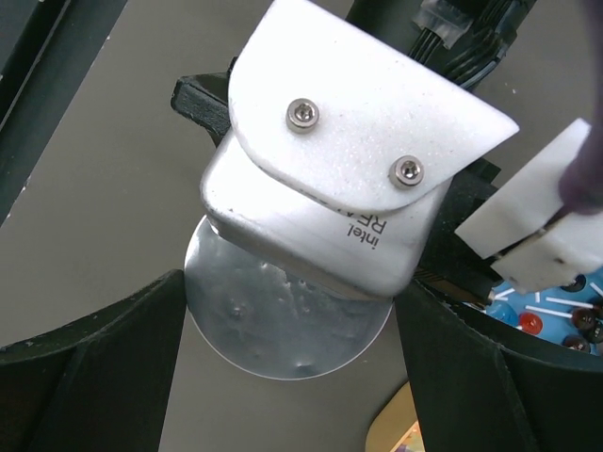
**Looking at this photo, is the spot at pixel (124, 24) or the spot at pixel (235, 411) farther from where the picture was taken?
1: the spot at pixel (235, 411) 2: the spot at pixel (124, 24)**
1

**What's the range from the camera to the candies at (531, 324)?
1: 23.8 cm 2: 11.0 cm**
1

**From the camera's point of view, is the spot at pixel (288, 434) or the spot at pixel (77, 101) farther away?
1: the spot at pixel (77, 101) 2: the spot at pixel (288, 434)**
2

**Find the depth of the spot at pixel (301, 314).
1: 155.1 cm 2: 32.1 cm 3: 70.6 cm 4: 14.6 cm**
4

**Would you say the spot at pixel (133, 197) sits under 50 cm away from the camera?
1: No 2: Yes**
2

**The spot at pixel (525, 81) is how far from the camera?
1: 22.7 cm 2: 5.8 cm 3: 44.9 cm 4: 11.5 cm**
1

